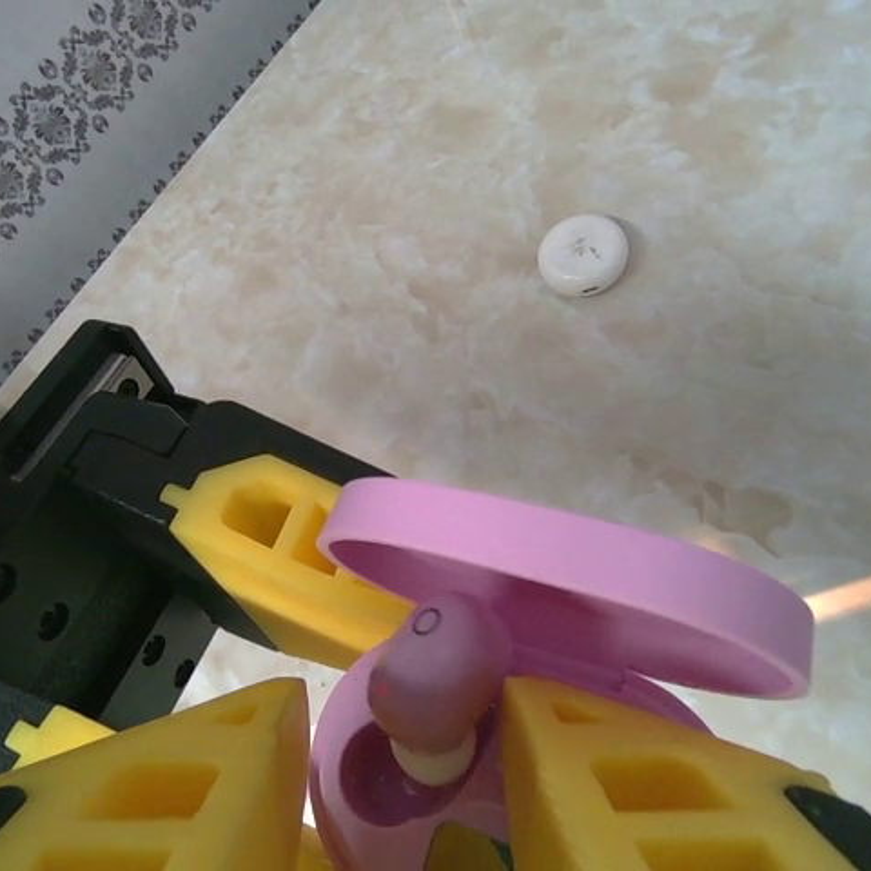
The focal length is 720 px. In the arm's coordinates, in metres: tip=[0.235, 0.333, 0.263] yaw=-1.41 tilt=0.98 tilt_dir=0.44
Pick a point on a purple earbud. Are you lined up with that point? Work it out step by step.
Purple earbud: pixel (438, 681)
Spot straight below the gripper: (406, 712)
Error right in the image ≈ 0.008 m
Error up in the image ≈ 0.003 m
Image right, in the arm's axes = (cos(yaw), sin(yaw)) = (cos(-1.41), sin(-1.41)) = (0.160, -0.987)
Image up, in the arm's axes = (-sin(yaw), cos(yaw)) = (0.987, 0.160)
Move = error right * image right + error up * image up = 0.008 * (0.160, -0.987) + 0.003 * (0.987, 0.160) = (0.004, -0.007) m
Goal = tip + move = (0.235, 0.333) + (0.004, -0.007) = (0.239, 0.326) m
Distance to move = sqrt(0.004^2 + (-0.007)^2) = 0.008 m
Lined up (within 0.02 m)? 0.008 < 0.02, so yes
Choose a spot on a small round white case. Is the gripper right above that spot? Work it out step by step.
Small round white case: pixel (583, 256)
Spot straight below the gripper: (406, 712)
Error right in the image ≈ 0.015 m
Error up in the image ≈ 0.258 m
Image right, in the arm's axes = (cos(yaw), sin(yaw)) = (cos(-1.41), sin(-1.41)) = (0.160, -0.987)
Image up, in the arm's axes = (-sin(yaw), cos(yaw)) = (0.987, 0.160)
Move = error right * image right + error up * image up = 0.015 * (0.160, -0.987) + 0.258 * (0.987, 0.160) = (0.257, 0.026) m
Goal = tip + move = (0.235, 0.333) + (0.257, 0.026) = (0.492, 0.359) m
Distance to move = sqrt(0.257^2 + 0.026^2) = 0.258 m
Lined up (within 0.02 m)? 0.258 >= 0.02, so no
